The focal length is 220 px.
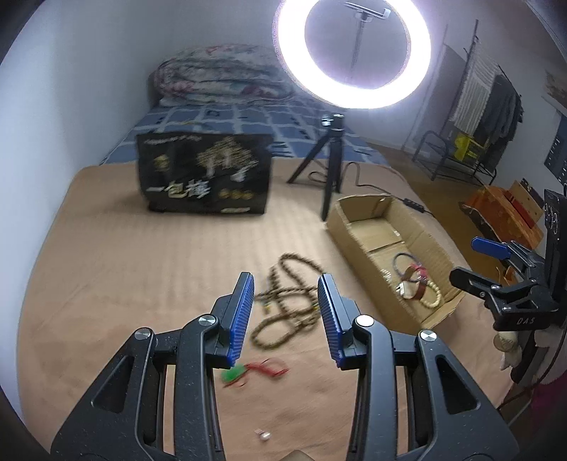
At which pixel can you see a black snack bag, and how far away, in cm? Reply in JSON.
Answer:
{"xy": [204, 177], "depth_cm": 34.4}

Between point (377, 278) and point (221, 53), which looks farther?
point (221, 53)

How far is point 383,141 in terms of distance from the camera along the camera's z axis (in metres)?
1.91

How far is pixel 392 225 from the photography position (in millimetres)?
439

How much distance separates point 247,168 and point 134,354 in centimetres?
32.7

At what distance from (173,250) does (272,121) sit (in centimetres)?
72.7

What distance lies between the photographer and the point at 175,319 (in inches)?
9.35

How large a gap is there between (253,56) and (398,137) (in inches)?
67.55

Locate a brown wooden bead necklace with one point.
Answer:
(275, 275)

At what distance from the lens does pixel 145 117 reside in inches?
29.80

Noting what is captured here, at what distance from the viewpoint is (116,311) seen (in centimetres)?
21.7

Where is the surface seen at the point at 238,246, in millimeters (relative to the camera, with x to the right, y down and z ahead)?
(-73, 35, 344)

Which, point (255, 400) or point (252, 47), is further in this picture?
point (252, 47)

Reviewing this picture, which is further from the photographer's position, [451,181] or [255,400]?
[451,181]

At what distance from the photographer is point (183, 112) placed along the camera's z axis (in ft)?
2.62

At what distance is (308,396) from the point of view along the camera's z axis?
198mm

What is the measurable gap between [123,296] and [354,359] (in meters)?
0.31

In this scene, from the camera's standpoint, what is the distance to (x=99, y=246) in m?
0.28

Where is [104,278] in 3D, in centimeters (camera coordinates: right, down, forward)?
(-27.5, 8.3, 24.2)
